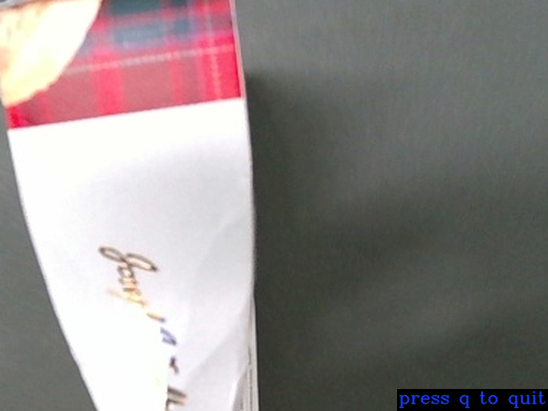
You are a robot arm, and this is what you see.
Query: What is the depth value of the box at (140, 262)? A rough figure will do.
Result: 9 cm
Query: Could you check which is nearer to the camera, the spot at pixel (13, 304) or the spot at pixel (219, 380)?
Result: the spot at pixel (219, 380)
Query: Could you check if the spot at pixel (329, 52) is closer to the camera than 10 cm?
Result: no
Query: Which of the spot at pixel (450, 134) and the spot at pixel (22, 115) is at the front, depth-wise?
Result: the spot at pixel (22, 115)
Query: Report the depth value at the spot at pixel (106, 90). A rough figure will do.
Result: 9 cm
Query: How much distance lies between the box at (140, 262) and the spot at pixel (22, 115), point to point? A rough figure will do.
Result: 3 cm
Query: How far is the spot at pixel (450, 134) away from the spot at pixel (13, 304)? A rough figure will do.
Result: 16 cm
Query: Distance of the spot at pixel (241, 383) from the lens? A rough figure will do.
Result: 10 cm
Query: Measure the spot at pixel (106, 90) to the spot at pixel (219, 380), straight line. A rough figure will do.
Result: 5 cm
